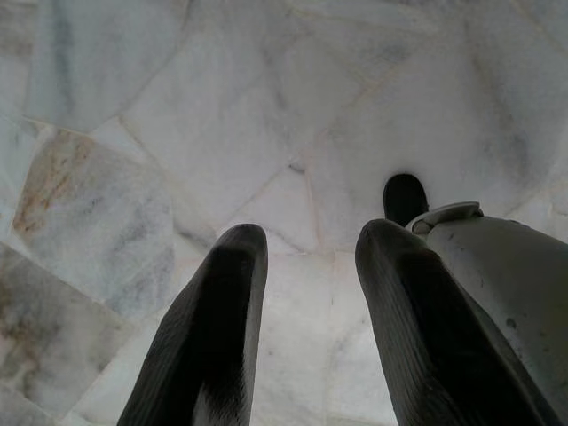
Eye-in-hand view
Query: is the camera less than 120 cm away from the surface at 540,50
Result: yes
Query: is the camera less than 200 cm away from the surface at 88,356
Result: yes
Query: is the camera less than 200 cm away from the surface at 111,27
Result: yes
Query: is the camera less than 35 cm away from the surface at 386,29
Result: no
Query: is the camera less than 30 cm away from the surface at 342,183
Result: no
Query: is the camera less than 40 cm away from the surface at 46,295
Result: no
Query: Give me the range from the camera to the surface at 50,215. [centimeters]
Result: 74.7 cm
